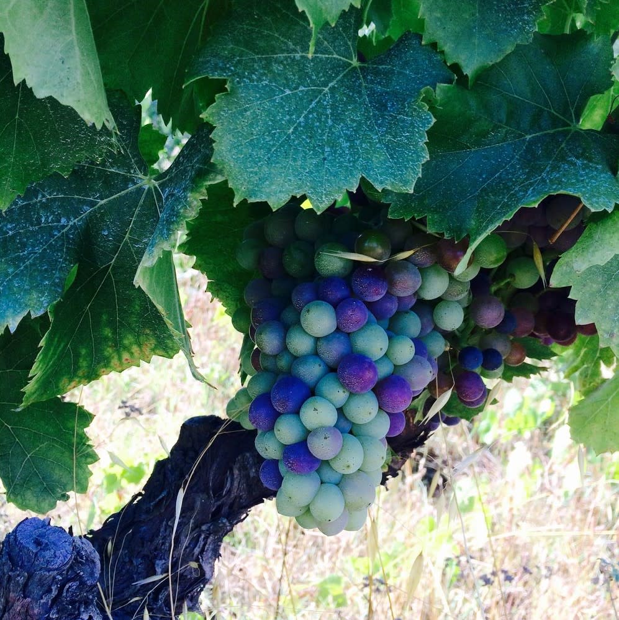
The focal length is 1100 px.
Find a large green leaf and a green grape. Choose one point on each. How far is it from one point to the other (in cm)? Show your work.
Large green leaf: pixel (221, 243), depth ≈ 51.4 cm
Green grape: pixel (327, 503), depth ≈ 42.9 cm
Difference in the image plane ≈ 11.7 cm
Depth difference = 51.4 − 42.9 = 8.5 cm
Straight-line distance = √(difference in the image plane² + depth difference²) = √(11.7² + 8.5²) = 14.5 cm
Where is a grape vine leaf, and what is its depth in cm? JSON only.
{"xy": [516, 140], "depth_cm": 43.6}
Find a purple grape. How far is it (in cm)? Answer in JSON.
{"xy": [289, 394], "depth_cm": 43.4}
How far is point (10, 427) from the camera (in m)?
0.55
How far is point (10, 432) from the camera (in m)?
0.55
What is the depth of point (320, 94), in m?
0.42
